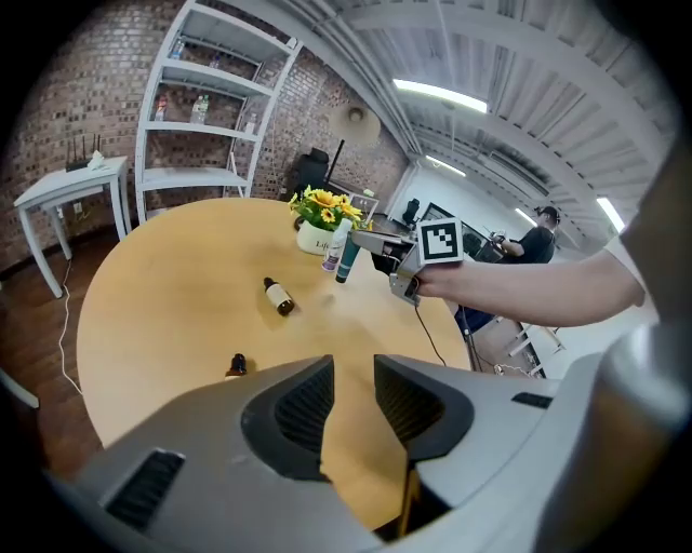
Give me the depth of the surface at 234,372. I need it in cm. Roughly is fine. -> 15 cm from the camera.
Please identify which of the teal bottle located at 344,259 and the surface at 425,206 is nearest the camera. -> the teal bottle located at 344,259
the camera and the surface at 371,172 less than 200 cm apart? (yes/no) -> No
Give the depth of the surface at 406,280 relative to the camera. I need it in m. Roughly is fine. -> The depth is 0.27 m.
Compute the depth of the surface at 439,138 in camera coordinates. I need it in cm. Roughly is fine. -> The depth is 312 cm.
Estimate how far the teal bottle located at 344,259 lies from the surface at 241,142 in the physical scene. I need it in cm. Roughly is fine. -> Looks like 224 cm.
